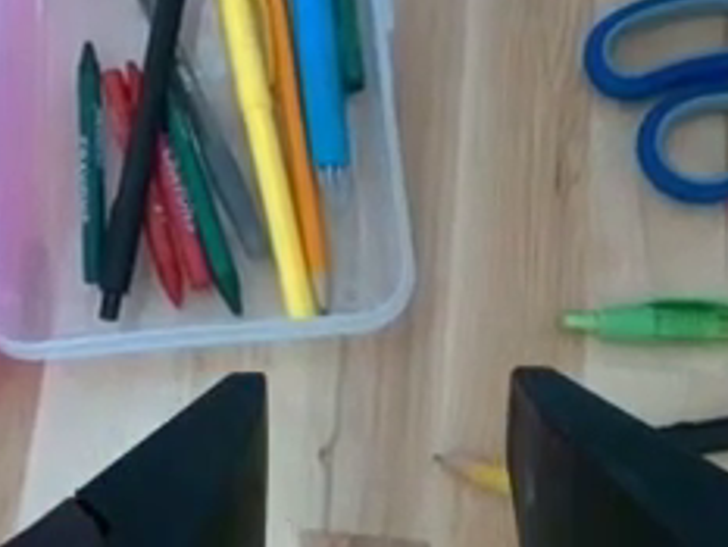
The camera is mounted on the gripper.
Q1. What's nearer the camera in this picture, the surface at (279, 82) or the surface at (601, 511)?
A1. The surface at (601, 511).

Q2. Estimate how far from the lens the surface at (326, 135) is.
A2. 33.6 centimetres.

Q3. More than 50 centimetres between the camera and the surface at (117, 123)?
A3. No.

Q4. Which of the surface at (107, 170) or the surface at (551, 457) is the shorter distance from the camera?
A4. The surface at (551, 457).

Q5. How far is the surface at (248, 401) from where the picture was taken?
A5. 9.6 centimetres.

